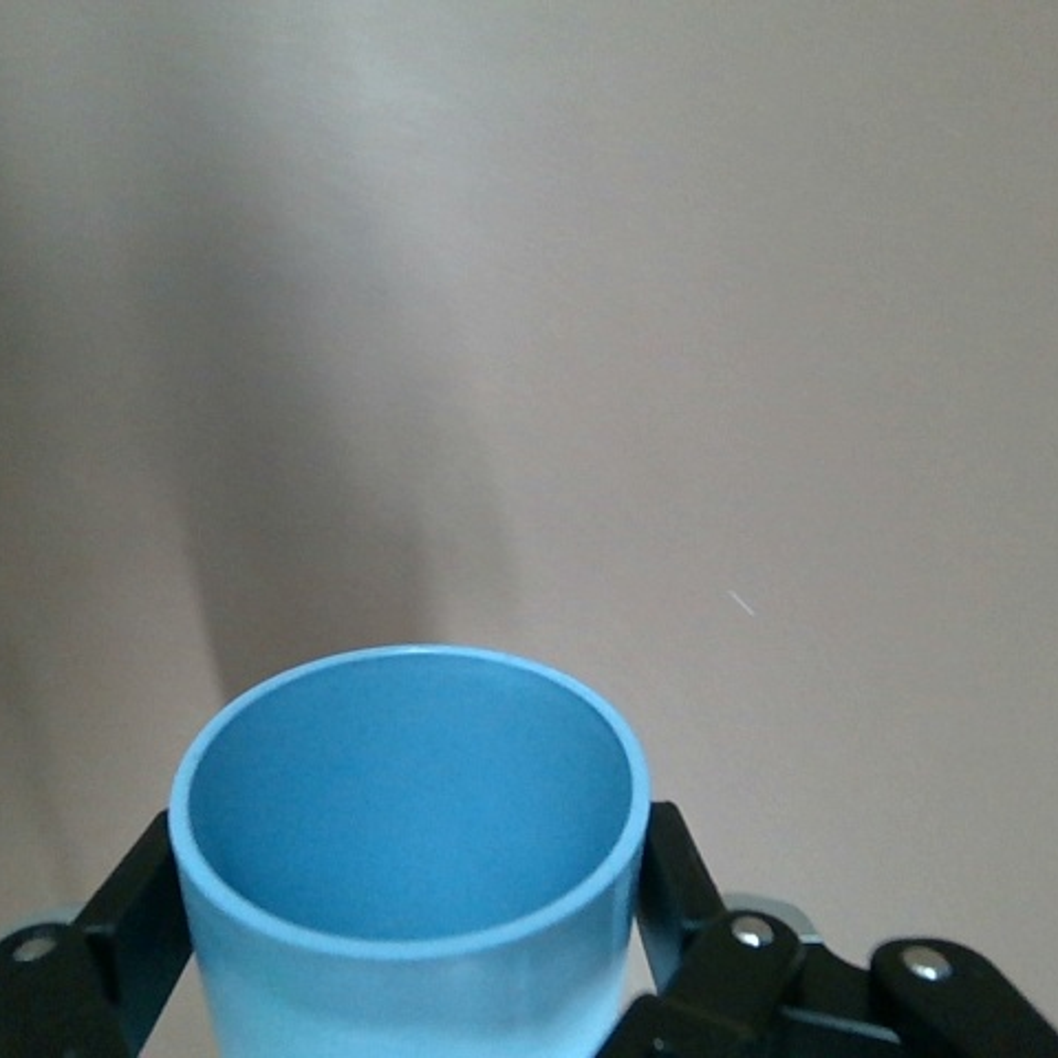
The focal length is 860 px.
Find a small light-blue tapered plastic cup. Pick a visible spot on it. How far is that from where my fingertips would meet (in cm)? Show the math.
Where the fingertips would meet: at (421, 843), depth ~ 16.4 cm
Small light-blue tapered plastic cup: at (411, 825), depth ~ 18.3 cm
Ahead = object depth - fingertip depth = 18.3 - 16.4 = 1.9 cm
Right of the fingertips ~ -0.3 cm
Down from the fingertips ~ 0.3 cm
Distance = sqrt(ahead**2 + right**2 + down**2) = sqrt(1.9**2 + (-0.3)**2 + 0.3**2) = 1.9 cm
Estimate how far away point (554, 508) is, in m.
0.264
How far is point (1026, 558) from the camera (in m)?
0.277
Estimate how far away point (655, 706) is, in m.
0.269
